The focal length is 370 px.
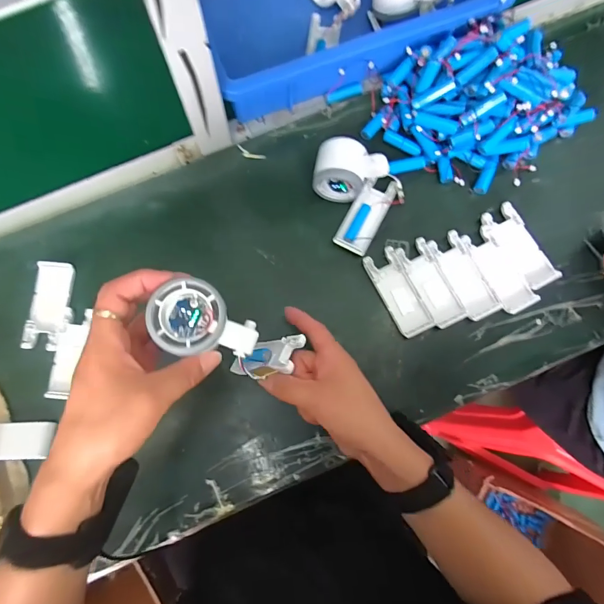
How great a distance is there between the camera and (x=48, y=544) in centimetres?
22.9

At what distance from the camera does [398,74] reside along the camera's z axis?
18.99 inches

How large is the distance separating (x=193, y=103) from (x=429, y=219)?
11.92 inches

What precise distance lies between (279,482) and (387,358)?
0.600ft

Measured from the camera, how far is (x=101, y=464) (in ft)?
0.761

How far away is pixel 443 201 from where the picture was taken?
486 mm

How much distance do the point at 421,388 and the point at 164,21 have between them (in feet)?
1.405

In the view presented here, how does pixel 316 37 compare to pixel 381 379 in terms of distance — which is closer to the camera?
pixel 381 379

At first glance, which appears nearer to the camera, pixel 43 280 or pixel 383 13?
pixel 43 280

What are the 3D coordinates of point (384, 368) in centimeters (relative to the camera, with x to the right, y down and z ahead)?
(9.3, 7.6, 43.1)

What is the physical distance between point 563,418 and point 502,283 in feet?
1.073

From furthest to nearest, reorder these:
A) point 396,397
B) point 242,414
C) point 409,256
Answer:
point 242,414, point 409,256, point 396,397

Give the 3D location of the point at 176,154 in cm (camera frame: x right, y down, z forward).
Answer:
(-16.4, -19.1, 47.9)

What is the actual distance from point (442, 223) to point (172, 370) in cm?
36.9

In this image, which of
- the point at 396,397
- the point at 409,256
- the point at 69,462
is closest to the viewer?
the point at 69,462

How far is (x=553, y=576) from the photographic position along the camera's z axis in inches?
13.25

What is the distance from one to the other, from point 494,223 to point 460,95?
6.27 inches

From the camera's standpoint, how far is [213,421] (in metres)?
0.529

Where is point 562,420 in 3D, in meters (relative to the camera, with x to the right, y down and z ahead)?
(0.420, 0.192, 0.627)

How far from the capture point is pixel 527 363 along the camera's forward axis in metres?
0.447

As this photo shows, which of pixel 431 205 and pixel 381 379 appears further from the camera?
pixel 431 205

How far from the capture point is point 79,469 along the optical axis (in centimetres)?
23.0

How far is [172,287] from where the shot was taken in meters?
0.271
